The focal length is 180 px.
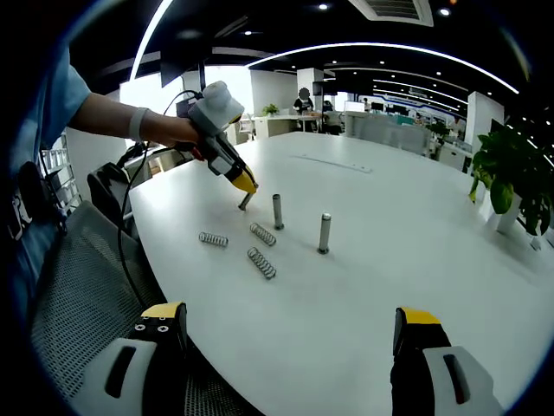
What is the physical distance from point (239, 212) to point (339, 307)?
25.2 cm

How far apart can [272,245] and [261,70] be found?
17.798ft

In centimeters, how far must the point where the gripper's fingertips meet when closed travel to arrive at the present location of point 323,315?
7.0

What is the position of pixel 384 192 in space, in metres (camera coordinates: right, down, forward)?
(0.241, -0.068, 0.397)

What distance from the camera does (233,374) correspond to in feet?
0.391

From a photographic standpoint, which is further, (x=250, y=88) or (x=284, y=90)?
(x=284, y=90)

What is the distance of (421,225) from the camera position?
28.2 centimetres

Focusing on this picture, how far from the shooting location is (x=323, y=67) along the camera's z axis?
12.268ft

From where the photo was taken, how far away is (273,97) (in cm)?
431.3

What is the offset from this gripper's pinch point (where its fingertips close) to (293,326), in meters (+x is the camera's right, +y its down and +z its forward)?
(0.004, 0.045, 0.039)

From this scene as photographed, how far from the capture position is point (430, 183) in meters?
0.456

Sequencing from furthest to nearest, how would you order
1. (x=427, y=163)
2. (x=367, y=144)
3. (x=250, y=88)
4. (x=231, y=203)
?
(x=250, y=88), (x=367, y=144), (x=427, y=163), (x=231, y=203)

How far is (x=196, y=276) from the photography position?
0.725 feet

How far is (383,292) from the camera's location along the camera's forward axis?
0.609ft

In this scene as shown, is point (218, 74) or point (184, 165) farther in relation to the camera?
point (218, 74)

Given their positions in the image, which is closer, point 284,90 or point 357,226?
point 357,226

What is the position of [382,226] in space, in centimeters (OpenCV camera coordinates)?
(16.9, 1.0, 29.0)

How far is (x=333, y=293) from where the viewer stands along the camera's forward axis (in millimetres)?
194

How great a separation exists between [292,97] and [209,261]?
5.829m

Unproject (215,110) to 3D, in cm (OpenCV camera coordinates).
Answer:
(-10.3, -16.1, 21.9)

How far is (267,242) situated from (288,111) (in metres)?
4.809

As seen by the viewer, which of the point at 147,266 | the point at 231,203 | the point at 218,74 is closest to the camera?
the point at 147,266

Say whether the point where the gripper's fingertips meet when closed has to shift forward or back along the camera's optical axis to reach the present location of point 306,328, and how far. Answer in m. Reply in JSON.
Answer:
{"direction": "forward", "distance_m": 0.035}

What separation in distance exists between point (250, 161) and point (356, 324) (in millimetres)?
615

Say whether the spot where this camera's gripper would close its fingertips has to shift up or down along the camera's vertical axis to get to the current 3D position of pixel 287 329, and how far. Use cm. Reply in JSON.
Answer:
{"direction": "down", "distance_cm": 4.7}

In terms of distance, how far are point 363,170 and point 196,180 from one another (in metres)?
0.523

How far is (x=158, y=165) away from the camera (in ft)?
11.024
